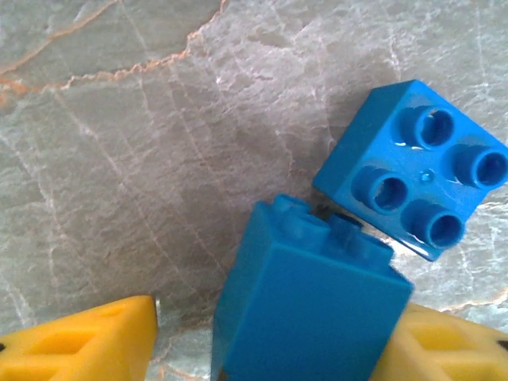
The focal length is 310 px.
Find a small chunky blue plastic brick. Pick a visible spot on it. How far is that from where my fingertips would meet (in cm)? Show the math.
Where the fingertips would meet: at (254, 306), depth ≈ 9.4 cm
Small chunky blue plastic brick: at (411, 167), depth ≈ 6.9 cm
Forward = object depth - fingertip depth = 6.9 - 9.4 = -2.5 cm
Right of the fingertips ≈ 3.4 cm
Down from the fingertips ≈ -4.0 cm
Straight-line distance = √(forward² + right² + down²) = √((-2.5)² + 3.4² + (-4.0)²) = 5.8 cm
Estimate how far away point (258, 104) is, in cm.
8.3
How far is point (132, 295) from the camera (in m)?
0.09
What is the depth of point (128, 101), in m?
0.08
